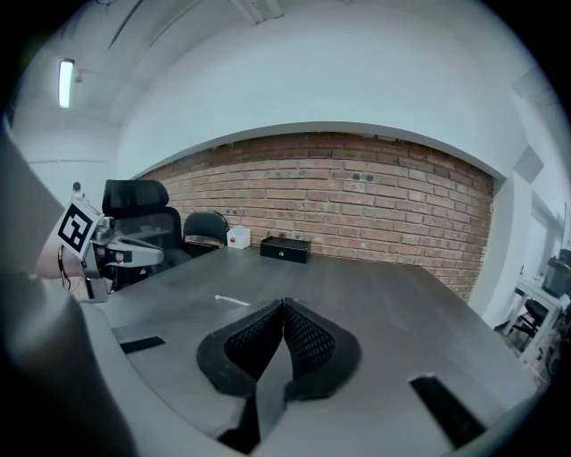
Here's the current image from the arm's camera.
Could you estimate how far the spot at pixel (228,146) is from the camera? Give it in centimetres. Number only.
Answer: 82.0
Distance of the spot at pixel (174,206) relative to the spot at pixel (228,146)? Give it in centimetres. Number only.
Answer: 81.3
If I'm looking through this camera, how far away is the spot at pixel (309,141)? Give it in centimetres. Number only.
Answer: 67.6
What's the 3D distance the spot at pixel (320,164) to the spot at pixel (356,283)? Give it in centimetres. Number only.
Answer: 60.9
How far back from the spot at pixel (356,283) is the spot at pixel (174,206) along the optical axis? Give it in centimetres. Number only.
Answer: 61.5
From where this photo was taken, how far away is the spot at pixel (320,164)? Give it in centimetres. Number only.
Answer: 68.2
